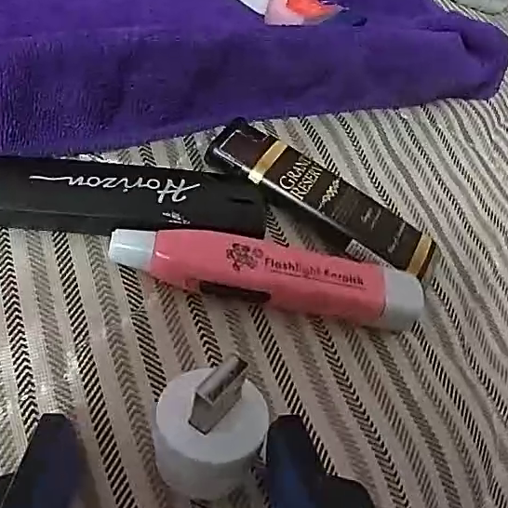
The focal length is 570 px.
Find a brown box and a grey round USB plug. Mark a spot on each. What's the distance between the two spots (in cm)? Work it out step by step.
Brown box: pixel (322, 198), depth ≈ 16.7 cm
Grey round USB plug: pixel (207, 447), depth ≈ 10.7 cm
Gap in the image plane ≈ 6.9 cm
Depth gap = 16.7 - 10.7 = 6.0 cm
Straight-line distance = √(gap in the image plane² + depth gap²) = √(6.9² + 6.0²) = 9.1 cm
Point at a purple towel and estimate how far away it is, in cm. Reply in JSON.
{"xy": [15, 59], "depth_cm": 13.9}
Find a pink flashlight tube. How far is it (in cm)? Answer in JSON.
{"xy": [266, 277], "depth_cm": 14.5}
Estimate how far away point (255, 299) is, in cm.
14.8
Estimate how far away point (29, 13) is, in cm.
20.1
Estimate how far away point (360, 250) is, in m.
0.163
